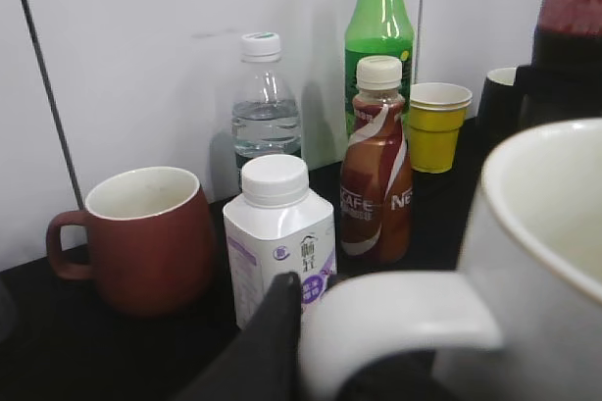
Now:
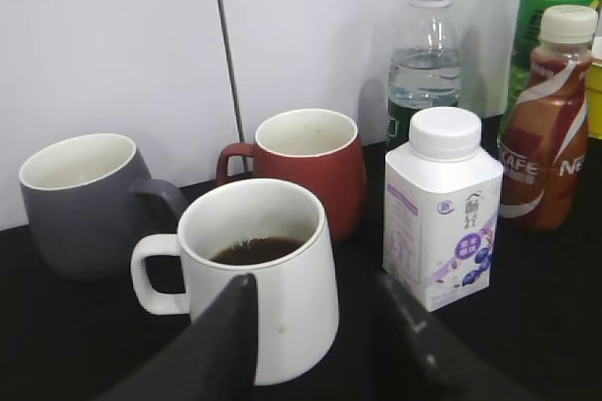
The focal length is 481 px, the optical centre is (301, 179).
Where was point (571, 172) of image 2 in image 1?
[401, 205]
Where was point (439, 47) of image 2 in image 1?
[275, 99]
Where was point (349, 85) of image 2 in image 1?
[197, 140]
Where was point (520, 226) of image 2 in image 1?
[366, 263]
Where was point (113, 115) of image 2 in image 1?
out of view
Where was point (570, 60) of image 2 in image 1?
[384, 104]
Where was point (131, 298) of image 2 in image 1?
out of view
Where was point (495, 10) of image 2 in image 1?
[329, 63]
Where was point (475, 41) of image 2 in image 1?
[316, 93]
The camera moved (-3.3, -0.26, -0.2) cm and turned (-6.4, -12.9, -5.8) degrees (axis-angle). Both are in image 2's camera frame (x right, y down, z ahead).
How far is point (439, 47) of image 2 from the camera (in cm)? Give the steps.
In image 1: (275, 99)
Lens distortion: small
Without the rotation = (275, 99) rotated by (6.4, 12.9, 5.8) degrees = (396, 44)
Disparity in x = 396 - 439 = -43 px
Pixels from centre = 396 - 301 = 95 px
Depth = (focal length * move right - pixels from centre * move ahead) / disparity = (481 * (-3.3) - 95 * (-0.2)) / (-43) = (-1587.3 - (-19)) / (-43) = -1568.3 / (-43) = 36.5 cm
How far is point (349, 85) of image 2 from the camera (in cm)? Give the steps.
In image 1: (197, 140)
Lens distortion: small
Without the rotation = (197, 140) rotated by (6.4, 12.9, 5.8) degrees = (313, 82)
Disparity in x = 313 - 349 = -36 px
Pixels from centre = 313 - 301 = 12 px
Depth = (focal length * move right - pixels from centre * move ahead) / disparity = (481 * (-3.3) - 12 * (-0.2)) / (-36) = (-1587.3 - (-2.4)) / (-36) = -1584.9 / (-36) = 44.0 cm
